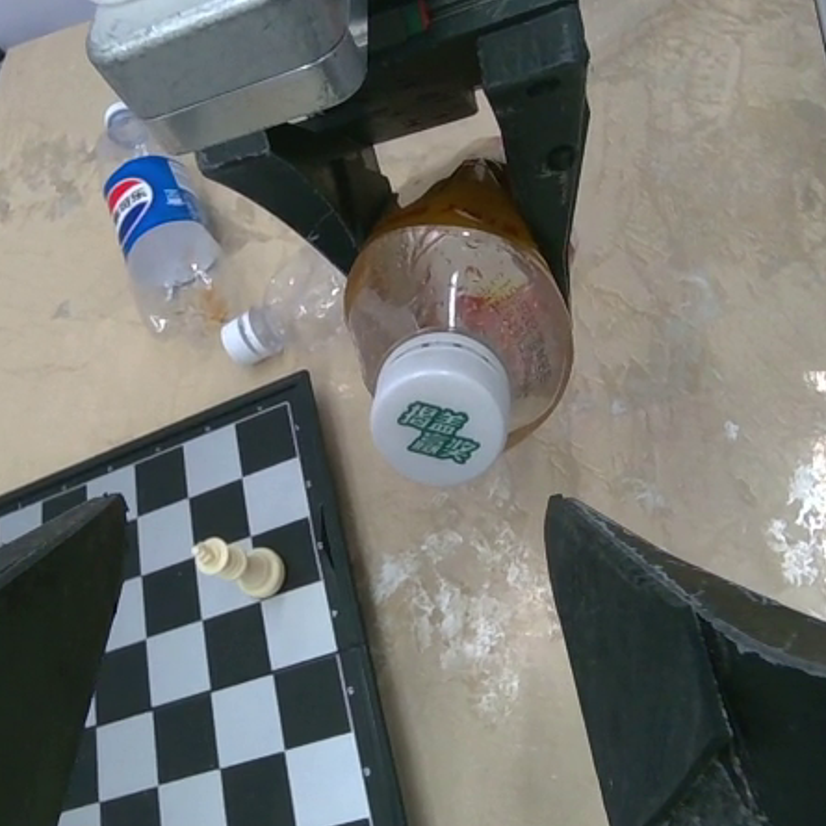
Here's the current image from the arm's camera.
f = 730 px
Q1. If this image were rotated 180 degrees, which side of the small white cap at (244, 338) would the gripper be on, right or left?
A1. left

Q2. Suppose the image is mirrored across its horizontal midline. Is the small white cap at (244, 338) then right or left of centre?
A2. left

